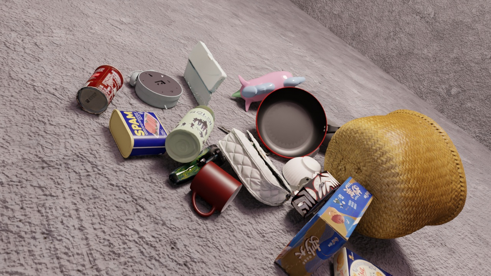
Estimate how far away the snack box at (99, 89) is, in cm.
82.2
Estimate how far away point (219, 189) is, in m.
0.688
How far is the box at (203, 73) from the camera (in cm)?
104.4
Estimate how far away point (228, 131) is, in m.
0.963
